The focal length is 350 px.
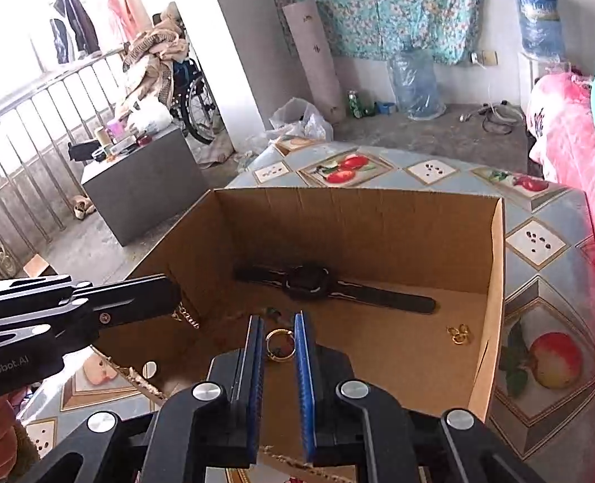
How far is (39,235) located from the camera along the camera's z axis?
204.3 cm

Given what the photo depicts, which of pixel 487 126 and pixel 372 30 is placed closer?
pixel 487 126

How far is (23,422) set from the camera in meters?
0.298

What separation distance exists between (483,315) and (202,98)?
93.07 inches

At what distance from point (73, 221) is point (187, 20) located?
1.644 meters

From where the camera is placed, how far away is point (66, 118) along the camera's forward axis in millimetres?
2071

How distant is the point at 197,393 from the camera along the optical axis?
7.8 cm

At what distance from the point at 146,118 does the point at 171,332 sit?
1561 millimetres

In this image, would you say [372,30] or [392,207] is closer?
[392,207]

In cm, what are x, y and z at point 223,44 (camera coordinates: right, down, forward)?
(-38.6, -106.7, 160.8)

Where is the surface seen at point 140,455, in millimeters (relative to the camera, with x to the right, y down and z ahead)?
(-36, 50, 63)

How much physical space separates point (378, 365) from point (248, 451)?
0.235 meters

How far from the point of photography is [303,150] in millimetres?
677

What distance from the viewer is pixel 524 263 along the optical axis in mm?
309

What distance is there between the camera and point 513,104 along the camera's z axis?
1.669 m

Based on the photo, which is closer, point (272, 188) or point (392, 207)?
point (392, 207)

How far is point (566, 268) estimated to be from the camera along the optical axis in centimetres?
28.1
